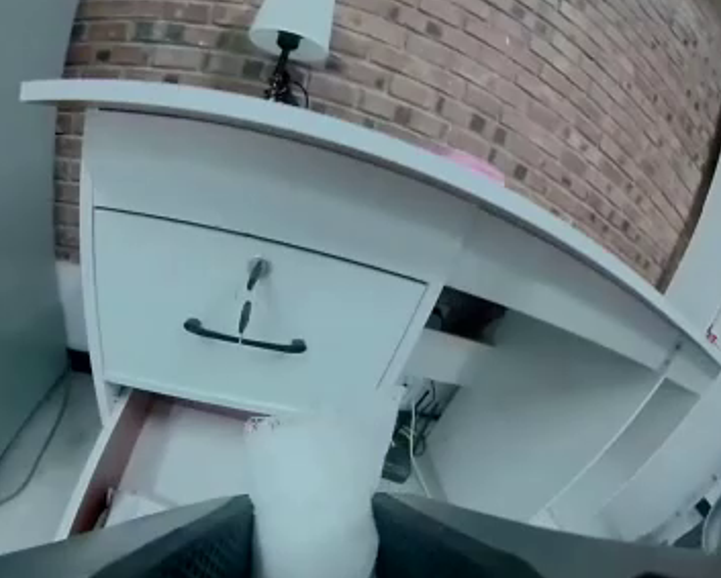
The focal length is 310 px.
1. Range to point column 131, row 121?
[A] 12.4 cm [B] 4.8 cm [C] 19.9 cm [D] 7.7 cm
[C] 19.9 cm
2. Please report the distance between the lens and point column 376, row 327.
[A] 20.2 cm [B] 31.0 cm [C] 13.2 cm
[B] 31.0 cm
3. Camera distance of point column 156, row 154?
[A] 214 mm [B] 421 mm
[A] 214 mm
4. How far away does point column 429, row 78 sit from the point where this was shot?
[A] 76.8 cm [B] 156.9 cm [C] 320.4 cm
[A] 76.8 cm
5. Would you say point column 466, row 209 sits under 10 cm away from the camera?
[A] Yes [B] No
[B] No
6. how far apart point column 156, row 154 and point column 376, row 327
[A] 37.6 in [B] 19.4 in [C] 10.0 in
[C] 10.0 in
